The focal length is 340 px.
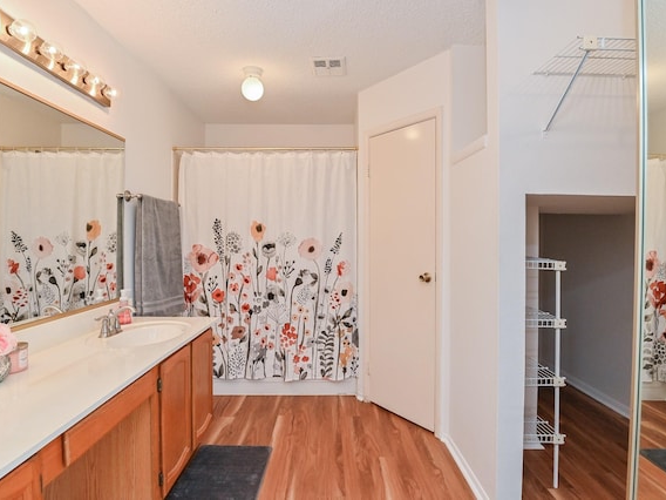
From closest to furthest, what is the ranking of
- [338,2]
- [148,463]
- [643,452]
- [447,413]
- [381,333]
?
[643,452]
[148,463]
[338,2]
[447,413]
[381,333]

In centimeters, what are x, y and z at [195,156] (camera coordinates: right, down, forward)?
(-115, -78, 283)

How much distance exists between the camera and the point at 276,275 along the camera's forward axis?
285cm

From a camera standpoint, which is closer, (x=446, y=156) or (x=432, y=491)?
(x=432, y=491)

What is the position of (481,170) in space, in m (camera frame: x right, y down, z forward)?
(0.75, -0.40, 1.73)

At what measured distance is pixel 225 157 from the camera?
285cm

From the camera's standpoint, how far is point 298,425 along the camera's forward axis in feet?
7.88

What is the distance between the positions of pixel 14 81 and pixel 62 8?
51cm

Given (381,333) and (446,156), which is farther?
(381,333)

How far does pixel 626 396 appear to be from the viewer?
2435mm

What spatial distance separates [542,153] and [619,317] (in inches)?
66.9

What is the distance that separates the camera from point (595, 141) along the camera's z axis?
1528 mm

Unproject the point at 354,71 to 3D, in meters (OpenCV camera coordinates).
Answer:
(0.15, -1.27, 2.43)

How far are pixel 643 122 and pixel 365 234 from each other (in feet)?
6.08

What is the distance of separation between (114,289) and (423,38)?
237 centimetres

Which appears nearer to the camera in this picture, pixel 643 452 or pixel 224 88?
pixel 643 452

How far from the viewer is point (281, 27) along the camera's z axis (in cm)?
194

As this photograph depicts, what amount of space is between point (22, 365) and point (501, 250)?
1.97 meters

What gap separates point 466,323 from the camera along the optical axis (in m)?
1.94

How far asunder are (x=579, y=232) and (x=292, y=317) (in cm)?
245

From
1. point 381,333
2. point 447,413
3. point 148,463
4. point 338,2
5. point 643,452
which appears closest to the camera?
point 643,452

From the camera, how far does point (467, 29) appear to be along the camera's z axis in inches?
78.0

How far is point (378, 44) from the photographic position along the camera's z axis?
6.90ft
